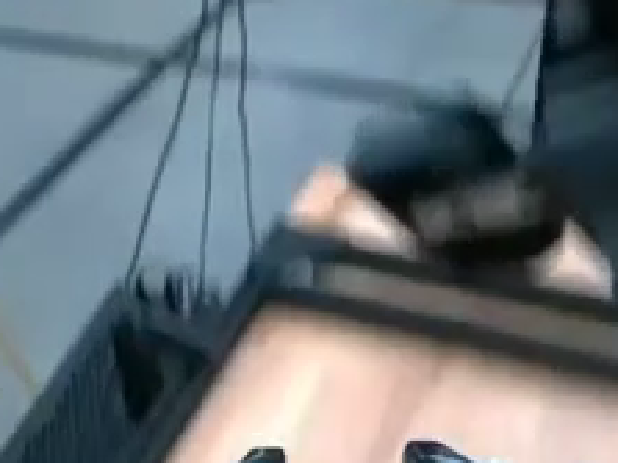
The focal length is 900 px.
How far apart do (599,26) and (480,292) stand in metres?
0.455

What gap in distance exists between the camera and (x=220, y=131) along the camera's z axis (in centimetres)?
244.4

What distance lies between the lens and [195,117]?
2504 millimetres

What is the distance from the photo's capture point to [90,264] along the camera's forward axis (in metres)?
2.024

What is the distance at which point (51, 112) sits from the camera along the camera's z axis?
101.50 inches

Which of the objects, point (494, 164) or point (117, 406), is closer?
point (494, 164)

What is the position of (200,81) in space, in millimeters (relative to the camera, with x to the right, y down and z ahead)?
(-320, -429, 2650)

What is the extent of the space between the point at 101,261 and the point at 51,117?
2.312 feet

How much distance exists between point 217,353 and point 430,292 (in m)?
0.157

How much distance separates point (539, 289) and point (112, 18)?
2.631 metres

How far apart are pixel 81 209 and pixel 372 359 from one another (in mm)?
1715

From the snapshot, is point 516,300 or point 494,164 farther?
point 516,300

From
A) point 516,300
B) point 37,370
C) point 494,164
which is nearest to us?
point 494,164

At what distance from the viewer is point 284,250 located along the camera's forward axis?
0.649 meters

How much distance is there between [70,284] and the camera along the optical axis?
197.3cm

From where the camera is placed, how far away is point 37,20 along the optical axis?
3.056 metres

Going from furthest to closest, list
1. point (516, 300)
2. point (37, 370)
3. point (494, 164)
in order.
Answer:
point (37, 370)
point (516, 300)
point (494, 164)

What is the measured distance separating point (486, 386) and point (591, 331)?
0.082m

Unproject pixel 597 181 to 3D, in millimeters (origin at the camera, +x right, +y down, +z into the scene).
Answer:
(55, -9, 179)

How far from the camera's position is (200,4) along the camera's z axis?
306.2 centimetres

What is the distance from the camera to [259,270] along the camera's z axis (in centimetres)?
63.9

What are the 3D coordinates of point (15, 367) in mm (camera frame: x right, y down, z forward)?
(-600, 277, 1778)
